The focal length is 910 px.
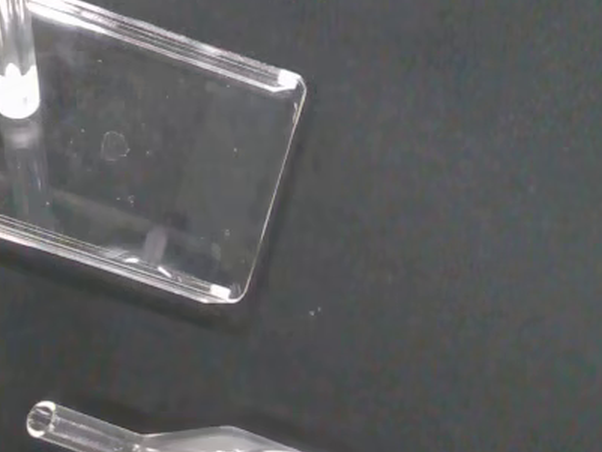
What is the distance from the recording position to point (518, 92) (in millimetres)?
385

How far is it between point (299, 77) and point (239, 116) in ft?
0.101

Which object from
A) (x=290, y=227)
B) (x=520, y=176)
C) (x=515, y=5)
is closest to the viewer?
(x=290, y=227)

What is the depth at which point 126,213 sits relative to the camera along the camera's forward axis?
0.327m

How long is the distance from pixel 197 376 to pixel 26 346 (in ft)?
0.192

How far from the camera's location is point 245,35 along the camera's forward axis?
14.39 inches

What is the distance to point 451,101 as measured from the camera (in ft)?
1.233

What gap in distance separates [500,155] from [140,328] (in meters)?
0.160

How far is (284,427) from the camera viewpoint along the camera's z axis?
1.030 feet

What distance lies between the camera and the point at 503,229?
1.182 ft

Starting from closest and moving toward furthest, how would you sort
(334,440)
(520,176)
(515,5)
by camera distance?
(334,440), (520,176), (515,5)

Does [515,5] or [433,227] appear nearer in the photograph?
[433,227]

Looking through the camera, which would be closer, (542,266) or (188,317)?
(188,317)

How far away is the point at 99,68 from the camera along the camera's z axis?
1.132ft

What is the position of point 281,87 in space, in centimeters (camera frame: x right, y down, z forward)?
(-0.8, -5.4, 36.0)

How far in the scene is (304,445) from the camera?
1.027 ft

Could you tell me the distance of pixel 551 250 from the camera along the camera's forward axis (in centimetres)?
36.2

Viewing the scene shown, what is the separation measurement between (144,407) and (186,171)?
0.088m

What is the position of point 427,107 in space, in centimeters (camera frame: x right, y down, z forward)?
(5.1, -4.8, 37.2)

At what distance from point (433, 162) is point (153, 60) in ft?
0.381

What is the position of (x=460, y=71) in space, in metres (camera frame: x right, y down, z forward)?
(0.065, -0.064, 0.382)

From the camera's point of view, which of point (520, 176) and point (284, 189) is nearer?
point (284, 189)

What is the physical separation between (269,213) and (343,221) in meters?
0.028
